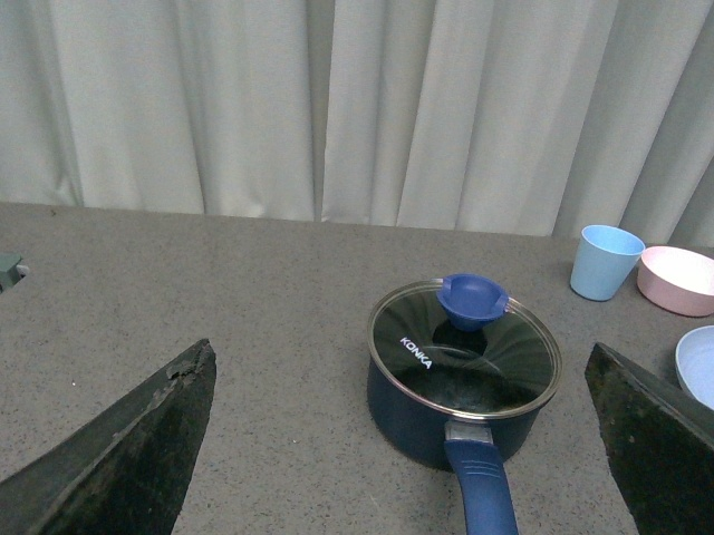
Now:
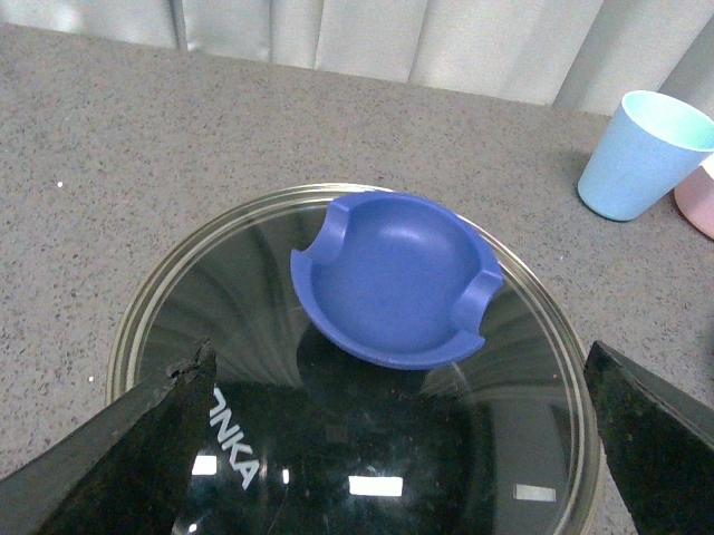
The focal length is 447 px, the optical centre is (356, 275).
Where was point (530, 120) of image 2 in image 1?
[536, 246]
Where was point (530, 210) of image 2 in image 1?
[540, 297]
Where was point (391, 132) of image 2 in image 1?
[448, 259]
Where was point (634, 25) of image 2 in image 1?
[591, 186]
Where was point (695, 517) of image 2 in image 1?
on the gripper
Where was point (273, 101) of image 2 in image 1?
[377, 246]
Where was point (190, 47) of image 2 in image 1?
[323, 219]
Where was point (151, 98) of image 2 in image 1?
[309, 249]
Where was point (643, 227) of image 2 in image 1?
[616, 304]
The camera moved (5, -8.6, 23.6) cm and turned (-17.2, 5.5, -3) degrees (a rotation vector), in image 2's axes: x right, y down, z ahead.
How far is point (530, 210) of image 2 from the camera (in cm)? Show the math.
Match in image 1: (540, 297)
Lens distortion: small
Corrected for the turn = (540, 297) rotated by (17.2, -5.5, 3) degrees = (498, 171)
Shift in y = 171 - 210 = -39 px
Pixels from centre = 171 - 275 = -104 px
Depth = (focal length · move down - pixels from centre · move ahead) / shift = (447 · (-8.6) - (-104) · 23.6) / (-39) = (-3844.2 - (-2454.4)) / (-39) = -1389.8 / (-39) = 35.6 cm
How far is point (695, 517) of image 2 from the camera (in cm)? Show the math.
Match in image 1: it moves with the camera, so can't triangulate
Depth by eye ≈ 7.1 cm
